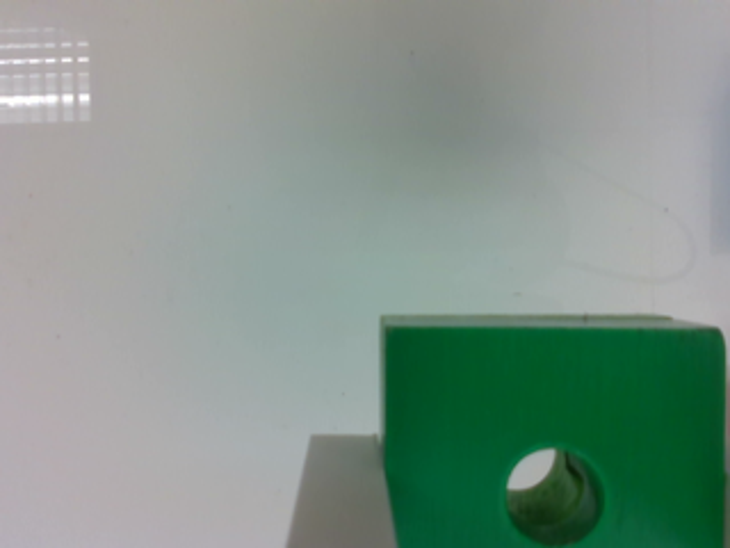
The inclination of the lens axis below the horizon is 87°.
